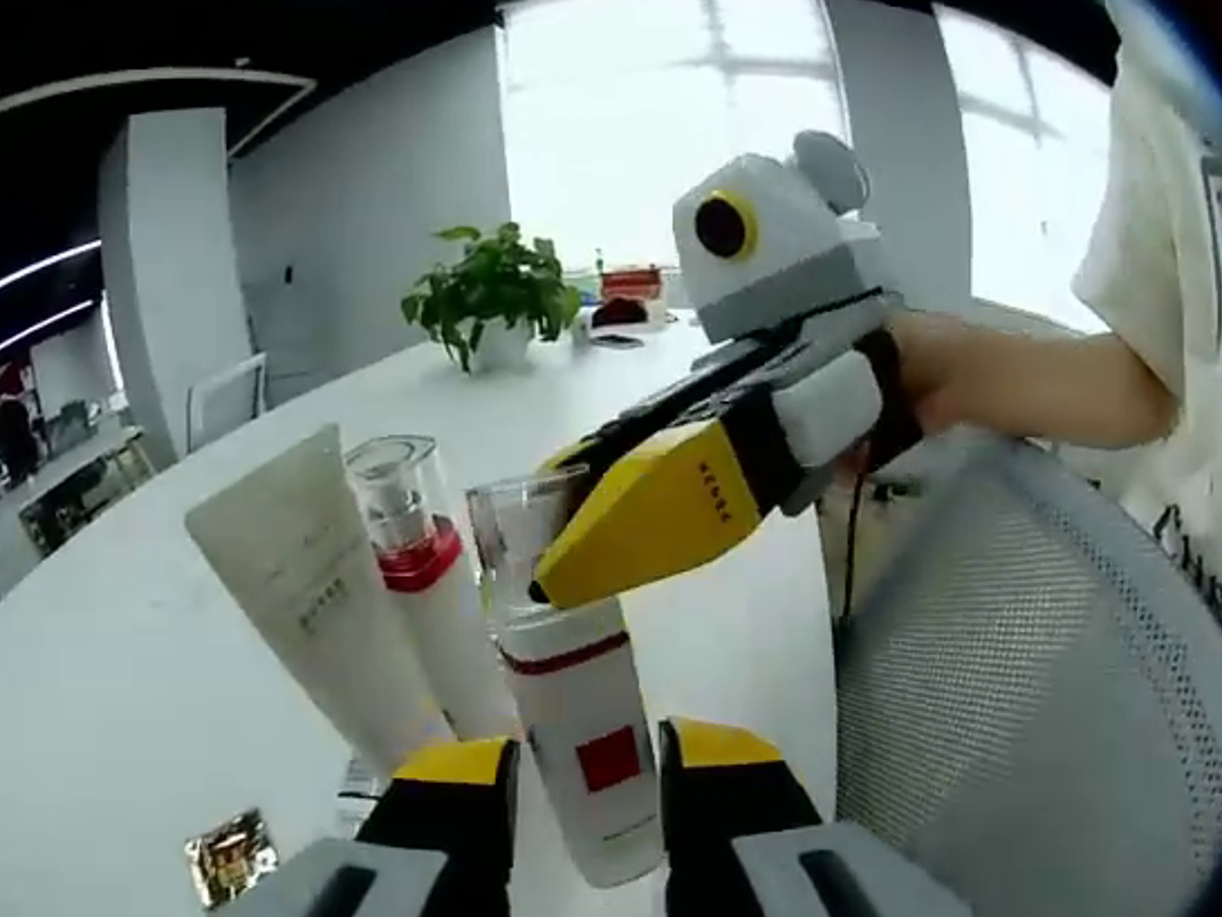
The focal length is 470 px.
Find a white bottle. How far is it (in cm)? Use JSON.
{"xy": [575, 687], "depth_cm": 9.7}
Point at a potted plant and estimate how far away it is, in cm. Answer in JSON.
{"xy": [501, 297], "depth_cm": 85.8}
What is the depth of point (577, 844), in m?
0.104
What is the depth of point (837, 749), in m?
0.205
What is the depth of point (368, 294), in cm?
249.1
